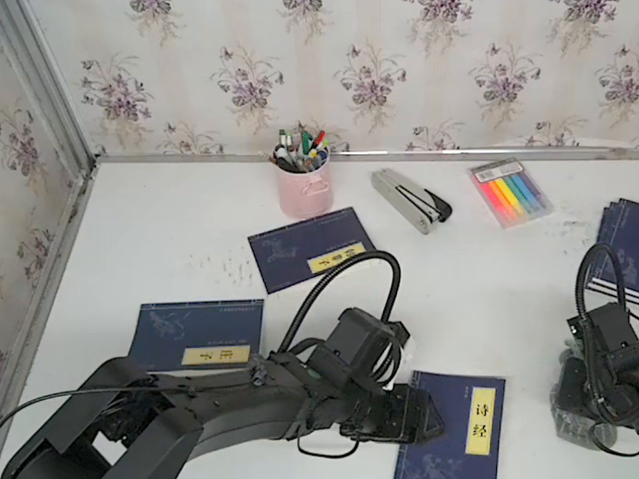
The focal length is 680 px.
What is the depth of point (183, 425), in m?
0.474
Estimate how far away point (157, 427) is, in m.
0.471
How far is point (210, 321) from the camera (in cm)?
100.0
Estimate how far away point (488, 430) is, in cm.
88.2
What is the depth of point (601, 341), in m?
0.743
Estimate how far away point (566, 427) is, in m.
0.892
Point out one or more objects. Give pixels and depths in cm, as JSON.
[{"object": "grey patterned cloth", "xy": [572, 427], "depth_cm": 90.1}, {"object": "blue book", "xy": [176, 337], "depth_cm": 98.4}, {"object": "grey black stapler", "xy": [422, 214], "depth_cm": 112.0}, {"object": "pink pen cup", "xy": [305, 197], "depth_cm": 108.1}, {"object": "blue book", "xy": [291, 255], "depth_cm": 108.6}]
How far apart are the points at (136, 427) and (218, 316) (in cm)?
50.8
